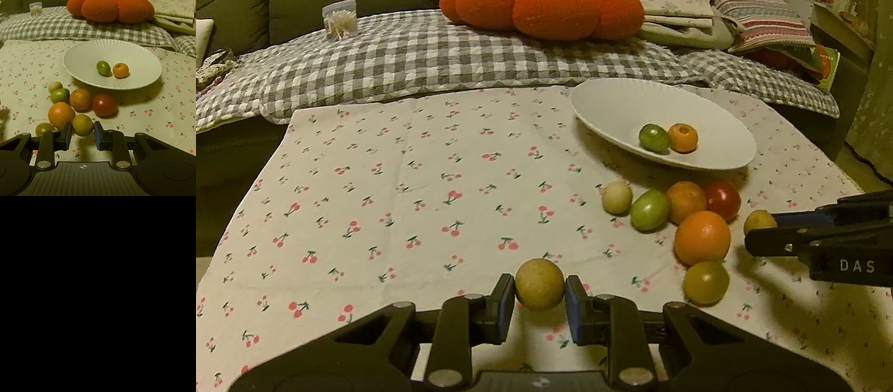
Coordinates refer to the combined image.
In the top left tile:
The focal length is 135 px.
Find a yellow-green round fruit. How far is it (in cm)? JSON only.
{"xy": [82, 125], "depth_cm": 13.1}
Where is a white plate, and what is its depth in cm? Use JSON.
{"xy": [84, 54], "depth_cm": 31.8}
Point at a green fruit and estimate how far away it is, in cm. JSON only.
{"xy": [103, 68], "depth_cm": 27.2}
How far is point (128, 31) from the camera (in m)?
0.405
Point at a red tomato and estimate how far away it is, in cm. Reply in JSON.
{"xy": [104, 105], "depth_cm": 20.1}
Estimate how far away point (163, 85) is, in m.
0.260
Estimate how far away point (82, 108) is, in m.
0.216
